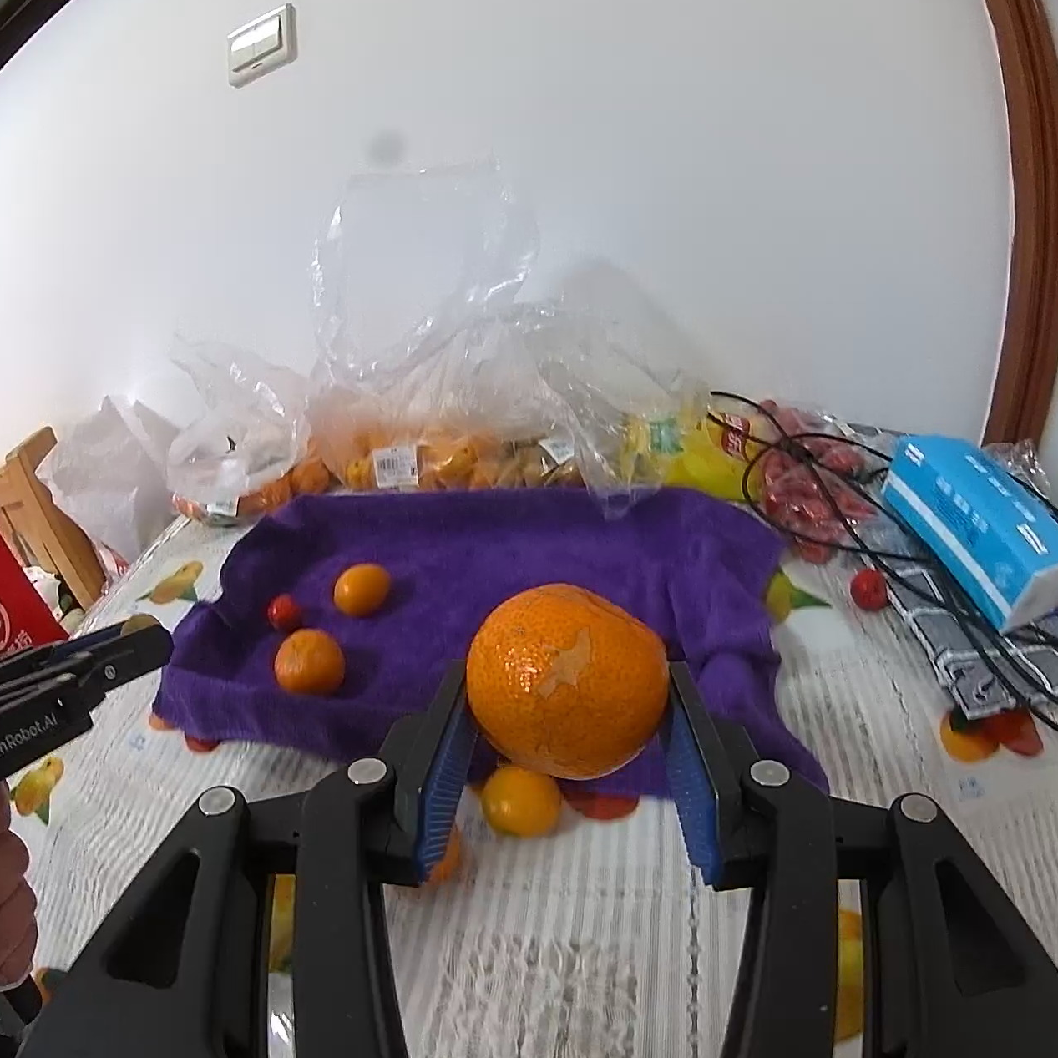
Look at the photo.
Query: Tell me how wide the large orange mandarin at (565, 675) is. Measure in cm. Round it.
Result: Around 4 cm, I'd say.
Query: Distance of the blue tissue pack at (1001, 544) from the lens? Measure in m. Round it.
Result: Somewhere near 0.24 m.
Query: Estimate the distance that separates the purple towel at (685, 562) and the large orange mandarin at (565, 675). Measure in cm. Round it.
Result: Roughly 25 cm in a straight line.
